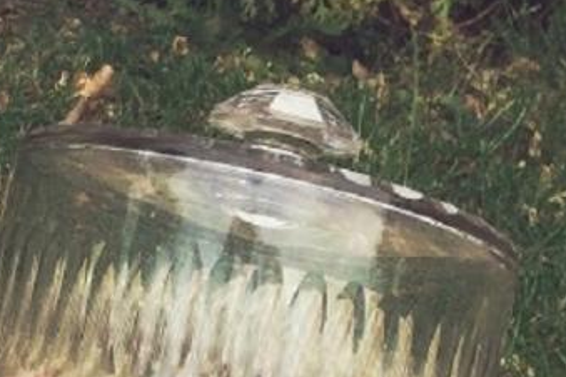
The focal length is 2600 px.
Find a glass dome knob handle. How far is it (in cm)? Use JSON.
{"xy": [288, 122], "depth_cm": 86.7}
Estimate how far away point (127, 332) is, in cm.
86.3
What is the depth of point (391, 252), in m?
0.85
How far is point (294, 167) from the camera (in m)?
0.85
